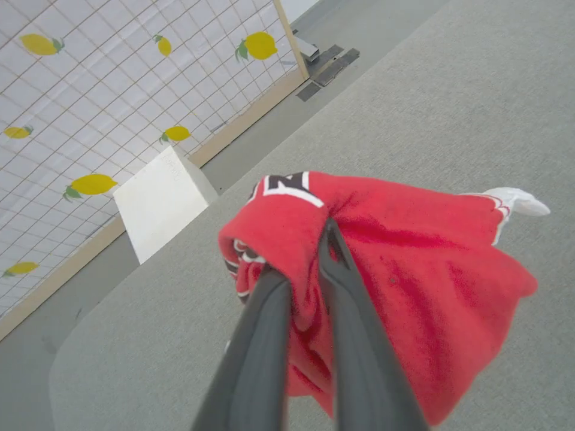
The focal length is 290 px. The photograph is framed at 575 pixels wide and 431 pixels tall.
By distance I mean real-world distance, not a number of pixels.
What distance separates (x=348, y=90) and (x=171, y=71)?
0.492 metres

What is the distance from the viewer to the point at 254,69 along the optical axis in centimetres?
83.0

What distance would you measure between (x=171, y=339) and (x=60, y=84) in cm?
58.8

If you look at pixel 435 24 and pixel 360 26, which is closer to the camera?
pixel 435 24

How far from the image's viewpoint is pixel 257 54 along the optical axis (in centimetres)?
80.3

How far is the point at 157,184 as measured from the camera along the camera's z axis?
81.3 centimetres

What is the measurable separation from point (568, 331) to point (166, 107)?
2.844 ft

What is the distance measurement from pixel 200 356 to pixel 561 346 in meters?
0.362

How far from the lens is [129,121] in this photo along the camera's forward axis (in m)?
0.739

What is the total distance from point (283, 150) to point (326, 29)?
83.5cm

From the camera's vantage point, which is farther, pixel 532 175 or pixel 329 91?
pixel 329 91

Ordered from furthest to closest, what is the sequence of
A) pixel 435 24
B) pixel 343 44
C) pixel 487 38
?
pixel 343 44 > pixel 435 24 > pixel 487 38

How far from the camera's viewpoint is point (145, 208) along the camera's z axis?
2.606 feet

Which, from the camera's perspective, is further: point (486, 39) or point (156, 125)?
point (156, 125)

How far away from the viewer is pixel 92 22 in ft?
1.832

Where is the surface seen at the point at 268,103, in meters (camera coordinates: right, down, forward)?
(-0.064, -0.368, 0.939)

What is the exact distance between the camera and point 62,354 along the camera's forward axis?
17.67 inches

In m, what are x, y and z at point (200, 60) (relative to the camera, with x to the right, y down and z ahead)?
(-0.222, -0.395, 0.729)

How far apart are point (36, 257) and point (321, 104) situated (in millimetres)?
959

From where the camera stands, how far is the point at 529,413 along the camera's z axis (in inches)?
9.31

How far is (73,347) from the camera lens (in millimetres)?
444

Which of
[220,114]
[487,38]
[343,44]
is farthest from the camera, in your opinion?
[343,44]

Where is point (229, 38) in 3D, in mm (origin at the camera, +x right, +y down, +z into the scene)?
(-149, -456, 730)
